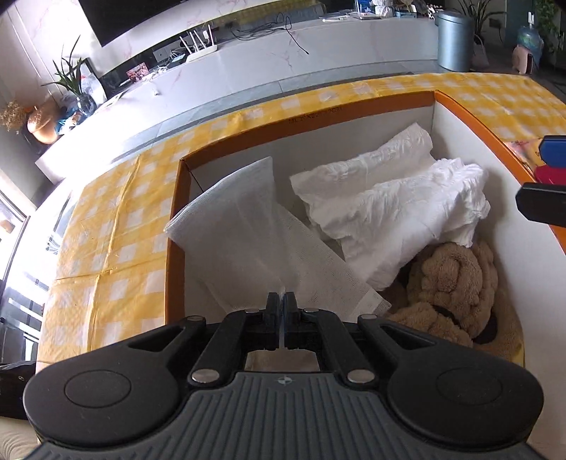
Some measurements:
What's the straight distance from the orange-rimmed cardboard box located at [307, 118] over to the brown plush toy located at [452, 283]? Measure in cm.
~14.0 cm.
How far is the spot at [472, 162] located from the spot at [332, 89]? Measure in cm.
~31.6 cm.
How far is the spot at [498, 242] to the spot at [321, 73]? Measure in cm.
~148.8 cm.
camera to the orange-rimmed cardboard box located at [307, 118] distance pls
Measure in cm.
~16.7 cm.
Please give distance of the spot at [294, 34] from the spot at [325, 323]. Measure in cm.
~151.8 cm.
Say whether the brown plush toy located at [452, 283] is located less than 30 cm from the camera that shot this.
Yep.
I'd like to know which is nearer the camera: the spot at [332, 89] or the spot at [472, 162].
The spot at [472, 162].
